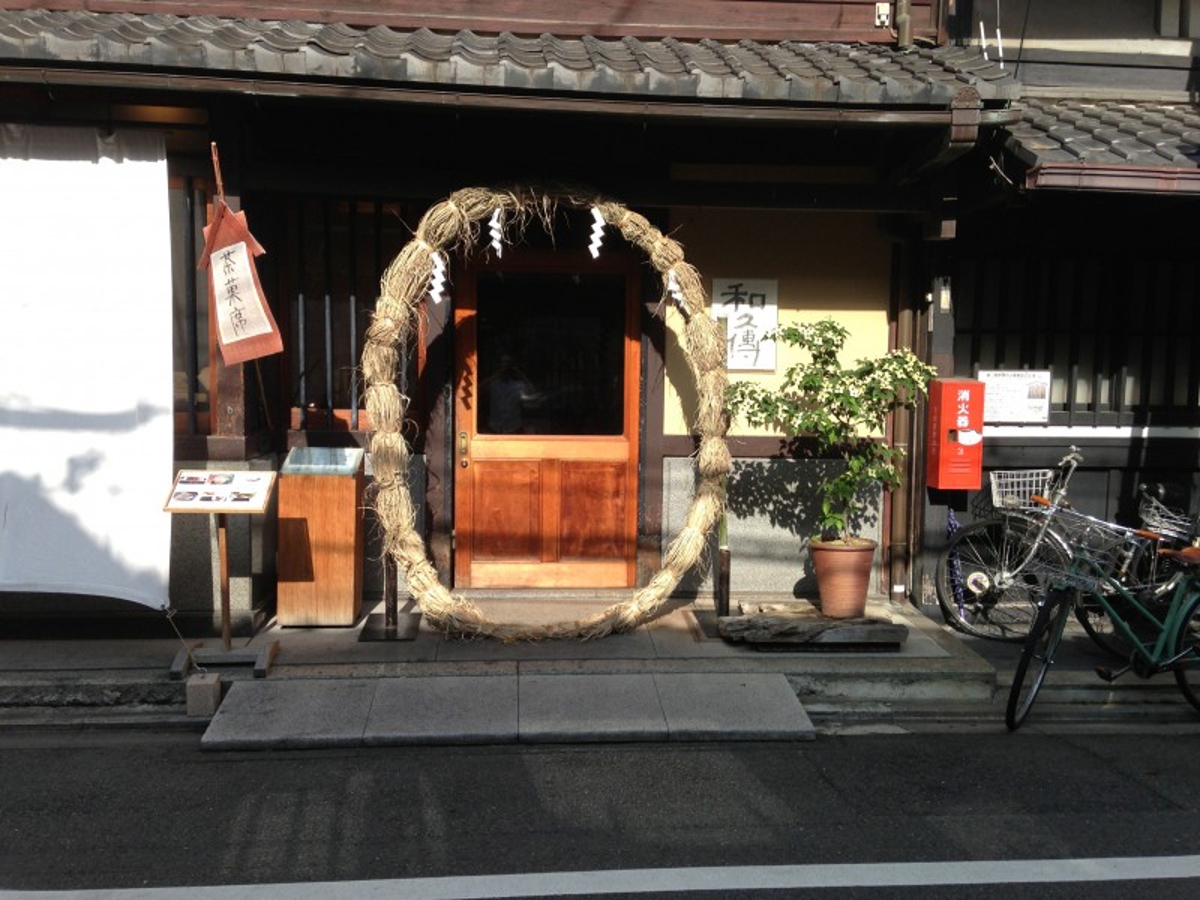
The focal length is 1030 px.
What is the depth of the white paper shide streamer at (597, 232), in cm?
675.8
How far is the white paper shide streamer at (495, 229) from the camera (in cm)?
667.6
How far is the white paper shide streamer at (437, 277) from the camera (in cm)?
676.6
